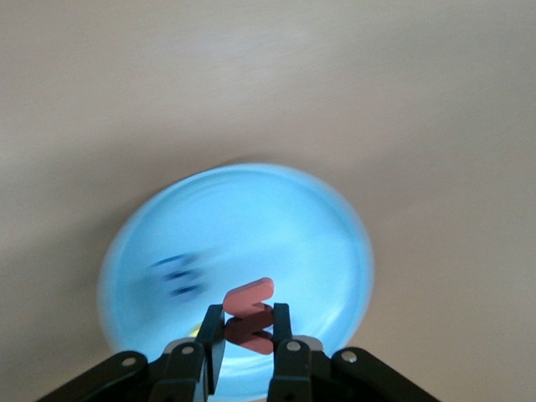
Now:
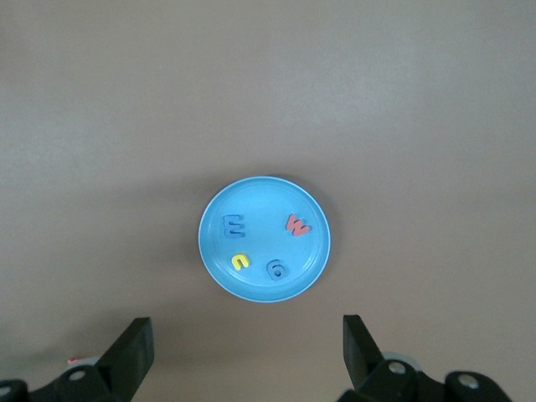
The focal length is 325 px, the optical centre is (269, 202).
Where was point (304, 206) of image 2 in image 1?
[306, 206]
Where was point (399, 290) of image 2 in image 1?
[473, 296]
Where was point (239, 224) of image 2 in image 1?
[187, 272]
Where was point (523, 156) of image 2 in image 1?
out of view
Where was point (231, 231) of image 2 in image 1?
[178, 290]
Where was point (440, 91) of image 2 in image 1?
out of view
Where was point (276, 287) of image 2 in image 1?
hidden
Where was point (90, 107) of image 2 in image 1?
out of view
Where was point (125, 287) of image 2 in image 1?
out of view
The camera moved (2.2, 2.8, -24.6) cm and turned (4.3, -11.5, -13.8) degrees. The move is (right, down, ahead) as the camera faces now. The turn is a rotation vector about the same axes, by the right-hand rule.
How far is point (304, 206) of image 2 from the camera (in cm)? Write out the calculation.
In image 1: (306, 206)
Lens distortion: small
Without the rotation = (306, 206) rotated by (-4.3, 11.5, 13.8) degrees = (369, 248)
Disparity in x = 369 - 304 = 65 px
Pixels from centre = 369 - 269 = 100 px
Depth = (focal length * move right - pixels from centre * move ahead) / disparity = (325 * 2.2 - 100 * (-24.6)) / 65 = (715 - (-2460)) / 65 = 3175 / 65 = 48.8 cm
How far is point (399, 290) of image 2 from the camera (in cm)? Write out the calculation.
In image 1: (473, 296)
Lens distortion: small
Without the rotation = (473, 296) rotated by (-4.3, 11.5, 13.8) degrees = (548, 405)
Disparity in x = 548 - 399 = 149 px
Pixels from centre = 548 - 269 = 279 px
Depth = (focal length * move right - pixels from centre * move ahead) / disparity = (325 * 2.2 - 279 * (-24.6)) / 149 = (715 - (-6863.4)) / 149 = 7578.4 / 149 = 50.9 cm
